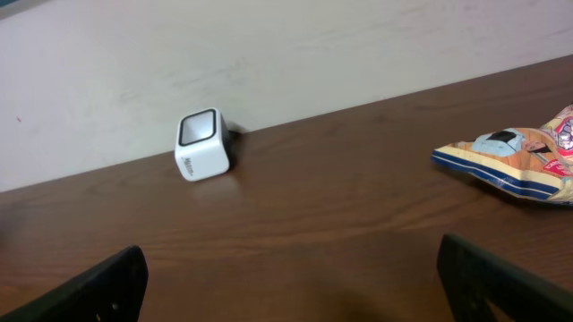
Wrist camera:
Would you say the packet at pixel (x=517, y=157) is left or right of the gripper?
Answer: right
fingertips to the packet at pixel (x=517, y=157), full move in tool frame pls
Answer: 8.6 in to the right, 1.5 in down, 7.0 in forward
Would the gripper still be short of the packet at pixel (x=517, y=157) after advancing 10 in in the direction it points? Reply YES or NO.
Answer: NO
